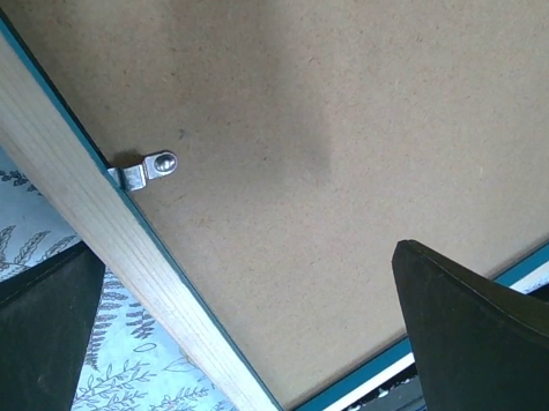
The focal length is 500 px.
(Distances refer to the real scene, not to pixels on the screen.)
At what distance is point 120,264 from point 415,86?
4.57 inches

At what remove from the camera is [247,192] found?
0.168 m

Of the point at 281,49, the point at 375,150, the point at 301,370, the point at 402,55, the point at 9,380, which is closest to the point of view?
the point at 9,380

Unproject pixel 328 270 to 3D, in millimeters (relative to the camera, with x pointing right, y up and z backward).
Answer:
(23, -28, -219)

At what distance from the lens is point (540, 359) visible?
3.00 inches

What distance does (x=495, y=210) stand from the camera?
25.6 centimetres

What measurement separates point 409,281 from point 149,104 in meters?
0.085

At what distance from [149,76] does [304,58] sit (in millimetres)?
47

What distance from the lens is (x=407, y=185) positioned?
0.683 feet

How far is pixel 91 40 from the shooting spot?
0.376 ft

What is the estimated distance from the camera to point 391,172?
19.8 cm

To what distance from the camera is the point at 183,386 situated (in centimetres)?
23.2

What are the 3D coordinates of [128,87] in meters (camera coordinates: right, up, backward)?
(-0.038, 0.031, -0.126)

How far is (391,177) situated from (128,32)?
12.0cm

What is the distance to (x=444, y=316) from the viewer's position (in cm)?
11.3

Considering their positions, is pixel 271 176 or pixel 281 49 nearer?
pixel 281 49

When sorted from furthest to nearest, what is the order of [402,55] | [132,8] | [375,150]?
[375,150] > [402,55] > [132,8]

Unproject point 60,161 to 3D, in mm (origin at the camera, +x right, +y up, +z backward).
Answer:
(-51, 11, -115)

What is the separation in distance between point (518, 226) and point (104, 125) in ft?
0.777

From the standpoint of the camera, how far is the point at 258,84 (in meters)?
0.144

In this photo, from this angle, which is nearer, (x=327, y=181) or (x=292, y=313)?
(x=327, y=181)

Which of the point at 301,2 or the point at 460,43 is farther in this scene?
the point at 460,43

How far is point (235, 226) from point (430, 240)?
11.3 cm
